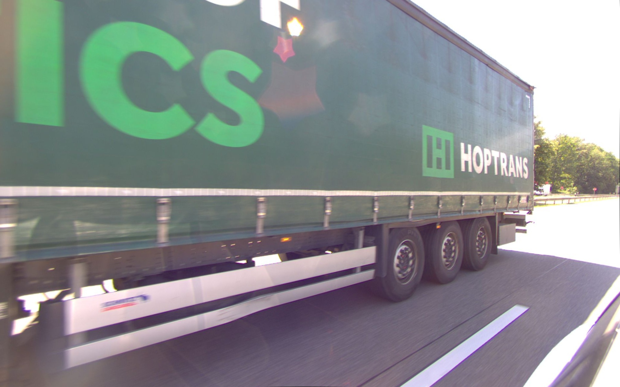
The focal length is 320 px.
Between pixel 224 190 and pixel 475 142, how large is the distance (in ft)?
15.7

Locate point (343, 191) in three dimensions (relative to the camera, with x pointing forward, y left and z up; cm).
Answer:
(325, -39, -1)

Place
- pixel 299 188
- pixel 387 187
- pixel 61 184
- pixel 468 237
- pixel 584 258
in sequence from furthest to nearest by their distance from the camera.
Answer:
pixel 584 258 → pixel 468 237 → pixel 387 187 → pixel 299 188 → pixel 61 184

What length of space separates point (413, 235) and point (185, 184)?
5.58 m

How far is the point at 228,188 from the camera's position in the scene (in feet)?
8.00

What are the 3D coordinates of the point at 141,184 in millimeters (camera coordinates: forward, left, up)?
(2009, 1029, 31)

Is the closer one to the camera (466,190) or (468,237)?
(466,190)

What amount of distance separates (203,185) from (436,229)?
398 cm

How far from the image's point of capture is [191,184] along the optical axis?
227 cm

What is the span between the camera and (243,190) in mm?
2501

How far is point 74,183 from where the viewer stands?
1816 mm

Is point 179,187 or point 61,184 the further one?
point 179,187

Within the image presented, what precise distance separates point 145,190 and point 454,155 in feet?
14.8

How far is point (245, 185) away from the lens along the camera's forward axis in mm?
2503

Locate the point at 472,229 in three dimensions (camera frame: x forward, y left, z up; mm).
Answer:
(5886, -3057, -698)

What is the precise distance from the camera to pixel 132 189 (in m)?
1.96

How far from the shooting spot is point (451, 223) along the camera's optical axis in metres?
5.13

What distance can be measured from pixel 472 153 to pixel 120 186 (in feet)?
17.6

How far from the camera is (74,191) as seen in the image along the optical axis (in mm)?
1795

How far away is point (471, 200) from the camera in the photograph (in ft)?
17.9

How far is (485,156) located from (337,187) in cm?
399

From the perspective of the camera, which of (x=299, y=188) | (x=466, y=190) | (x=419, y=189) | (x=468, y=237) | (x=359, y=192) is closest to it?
(x=299, y=188)

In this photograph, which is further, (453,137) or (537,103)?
(537,103)
